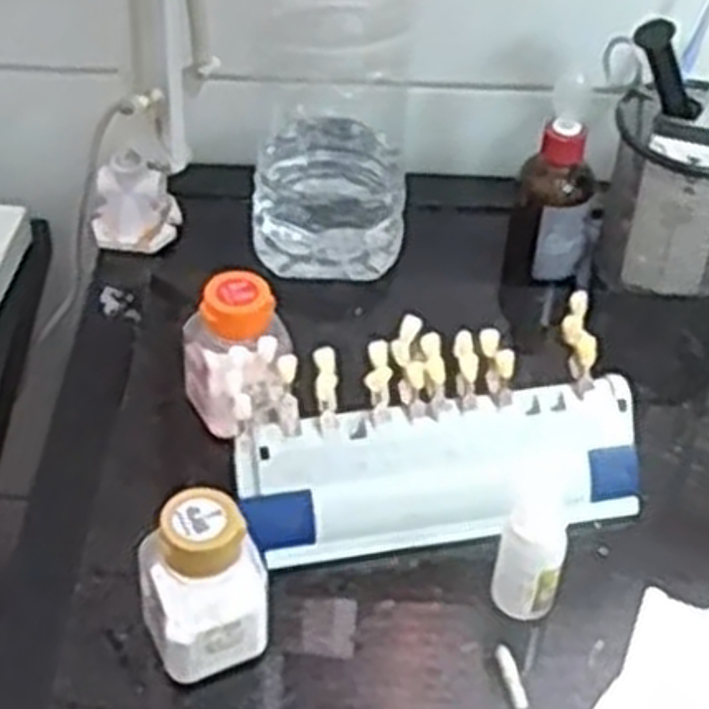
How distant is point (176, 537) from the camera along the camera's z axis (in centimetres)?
44.3

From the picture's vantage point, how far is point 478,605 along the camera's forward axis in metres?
0.515

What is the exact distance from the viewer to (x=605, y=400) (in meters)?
0.544

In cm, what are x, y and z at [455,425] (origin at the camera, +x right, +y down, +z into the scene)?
(4.3, 3.0, 53.0)

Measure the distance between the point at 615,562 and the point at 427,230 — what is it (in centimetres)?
25.4

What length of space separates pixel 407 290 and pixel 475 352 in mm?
177

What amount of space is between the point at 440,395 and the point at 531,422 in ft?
0.140

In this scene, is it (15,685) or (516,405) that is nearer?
(15,685)

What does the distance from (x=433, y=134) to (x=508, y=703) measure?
1.285ft

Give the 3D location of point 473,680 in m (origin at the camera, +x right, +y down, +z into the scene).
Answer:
(0.046, 0.125, 0.488)

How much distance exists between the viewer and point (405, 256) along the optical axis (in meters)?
0.706

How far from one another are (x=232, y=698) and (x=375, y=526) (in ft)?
0.311

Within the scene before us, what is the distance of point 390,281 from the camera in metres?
0.693

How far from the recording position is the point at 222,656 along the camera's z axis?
0.475 meters

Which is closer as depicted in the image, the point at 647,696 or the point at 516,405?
the point at 647,696

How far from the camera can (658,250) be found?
2.169 feet

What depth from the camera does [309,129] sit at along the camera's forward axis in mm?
702

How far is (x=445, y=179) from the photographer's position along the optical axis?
79.0cm

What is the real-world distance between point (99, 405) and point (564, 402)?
0.222 metres

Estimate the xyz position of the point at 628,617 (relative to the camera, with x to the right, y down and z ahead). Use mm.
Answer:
(110, 105, 510)
